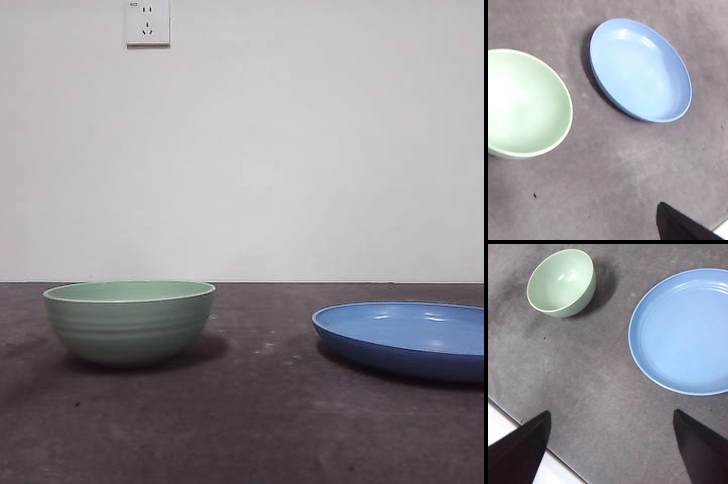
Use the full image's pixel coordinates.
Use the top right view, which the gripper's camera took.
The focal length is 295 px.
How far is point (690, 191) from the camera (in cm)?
46.0
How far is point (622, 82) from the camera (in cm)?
48.9
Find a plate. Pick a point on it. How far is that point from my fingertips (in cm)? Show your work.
Where the fingertips would meet: pixel (572, 212), depth ≈ 12.3 cm
Plate: pixel (641, 70), depth ≈ 52.2 cm
Forward = object depth − fingertip depth = 52.2 − 12.3 = 39.9 cm
Right of the fingertips ≈ 12.4 cm
Down from the fingertips ≈ -15.5 cm
Straight-line distance = √(forward² + right² + down²) = √(39.9² + 12.4² + (-15.5)²) = 44.6 cm
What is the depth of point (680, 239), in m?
0.099
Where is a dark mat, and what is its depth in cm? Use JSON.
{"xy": [571, 199], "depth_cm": 37.2}
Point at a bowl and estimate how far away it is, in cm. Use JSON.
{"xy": [511, 103], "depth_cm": 38.1}
